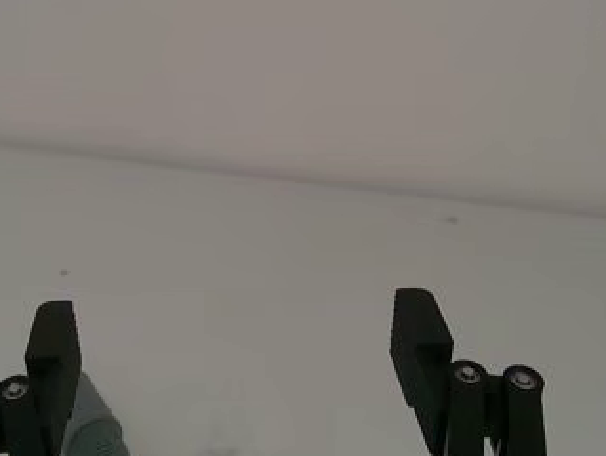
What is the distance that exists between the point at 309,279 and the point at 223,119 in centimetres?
17.5

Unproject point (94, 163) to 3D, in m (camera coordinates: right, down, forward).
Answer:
(-0.168, -0.052, 0.587)

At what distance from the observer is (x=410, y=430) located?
399mm

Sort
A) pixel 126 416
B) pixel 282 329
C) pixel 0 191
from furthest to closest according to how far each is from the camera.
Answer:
pixel 0 191 → pixel 282 329 → pixel 126 416

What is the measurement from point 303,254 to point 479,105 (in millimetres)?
184

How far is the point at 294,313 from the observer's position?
46.0 centimetres

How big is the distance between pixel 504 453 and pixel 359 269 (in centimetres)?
36.1

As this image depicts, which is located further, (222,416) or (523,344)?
(523,344)

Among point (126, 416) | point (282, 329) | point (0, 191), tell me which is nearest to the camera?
point (126, 416)

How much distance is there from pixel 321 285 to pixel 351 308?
0.027 m

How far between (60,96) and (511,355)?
0.394 metres

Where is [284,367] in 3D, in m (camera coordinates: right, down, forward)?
(-0.011, 0.076, 0.422)

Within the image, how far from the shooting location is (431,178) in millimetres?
613

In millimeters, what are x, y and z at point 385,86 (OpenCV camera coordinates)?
(62, -108, 574)

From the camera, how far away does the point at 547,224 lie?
575 mm

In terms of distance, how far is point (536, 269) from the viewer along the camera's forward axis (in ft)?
1.722

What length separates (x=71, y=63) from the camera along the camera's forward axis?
1.903 ft

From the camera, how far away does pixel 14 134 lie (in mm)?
616

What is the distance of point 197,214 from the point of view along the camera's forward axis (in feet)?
1.763

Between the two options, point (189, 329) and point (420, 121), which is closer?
point (189, 329)

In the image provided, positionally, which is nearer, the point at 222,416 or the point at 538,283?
the point at 222,416

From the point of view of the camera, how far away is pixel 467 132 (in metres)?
0.591

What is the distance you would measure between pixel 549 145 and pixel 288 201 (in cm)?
20.4
